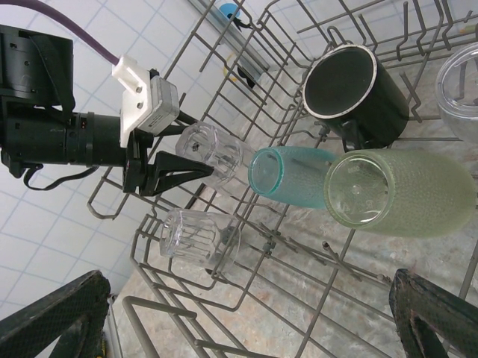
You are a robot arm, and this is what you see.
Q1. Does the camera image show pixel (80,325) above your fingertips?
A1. No.

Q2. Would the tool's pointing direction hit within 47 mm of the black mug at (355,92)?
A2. No.

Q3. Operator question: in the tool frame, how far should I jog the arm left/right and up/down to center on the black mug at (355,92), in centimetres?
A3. Right by 10.0 cm / up by 2.7 cm.

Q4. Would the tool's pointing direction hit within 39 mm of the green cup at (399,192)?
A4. No.

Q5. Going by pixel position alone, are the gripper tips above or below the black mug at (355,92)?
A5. Below.

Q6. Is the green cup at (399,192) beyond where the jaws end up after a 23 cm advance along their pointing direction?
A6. No.

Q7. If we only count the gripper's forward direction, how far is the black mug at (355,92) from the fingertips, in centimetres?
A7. 20.8 cm.

